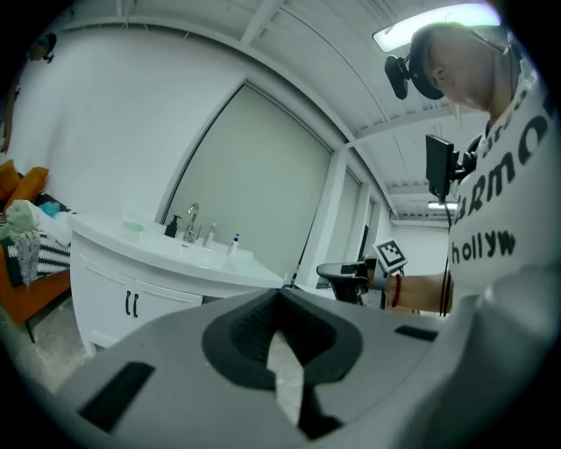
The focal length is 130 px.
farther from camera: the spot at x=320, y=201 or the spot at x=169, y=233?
the spot at x=320, y=201
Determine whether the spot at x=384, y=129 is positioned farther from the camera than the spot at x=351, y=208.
no
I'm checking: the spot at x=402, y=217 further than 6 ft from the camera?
yes
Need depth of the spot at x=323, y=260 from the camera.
5.3 ft
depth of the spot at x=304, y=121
4.9 ft
